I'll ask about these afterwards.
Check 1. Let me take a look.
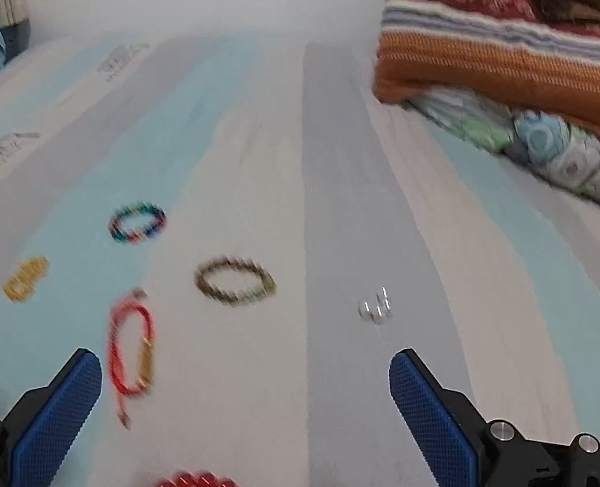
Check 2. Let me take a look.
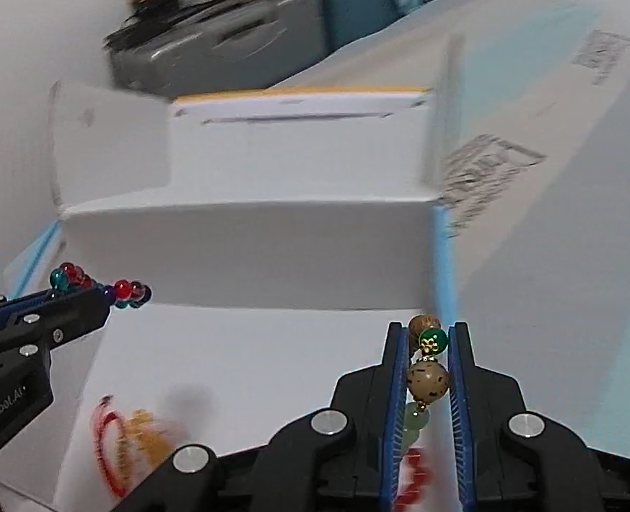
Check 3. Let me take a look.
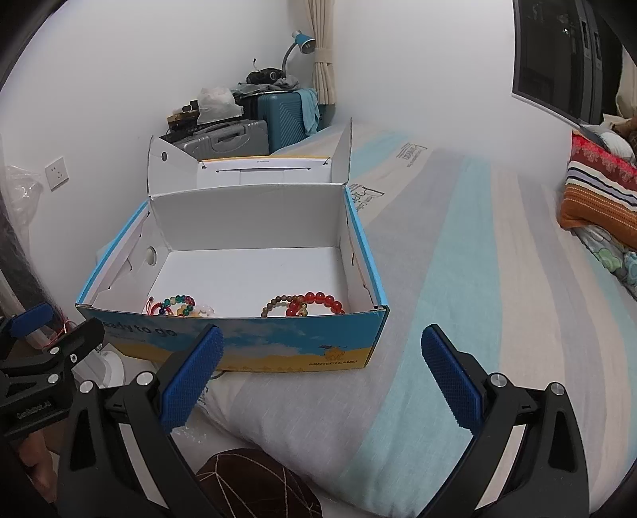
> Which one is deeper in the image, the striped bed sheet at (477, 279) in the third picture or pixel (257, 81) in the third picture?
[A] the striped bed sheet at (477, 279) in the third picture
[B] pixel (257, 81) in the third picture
B
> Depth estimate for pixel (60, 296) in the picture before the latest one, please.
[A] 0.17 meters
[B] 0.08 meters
A
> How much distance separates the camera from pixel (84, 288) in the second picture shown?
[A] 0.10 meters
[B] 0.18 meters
B
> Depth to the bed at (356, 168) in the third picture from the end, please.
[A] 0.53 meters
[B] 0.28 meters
A
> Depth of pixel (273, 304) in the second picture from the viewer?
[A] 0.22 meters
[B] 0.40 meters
B
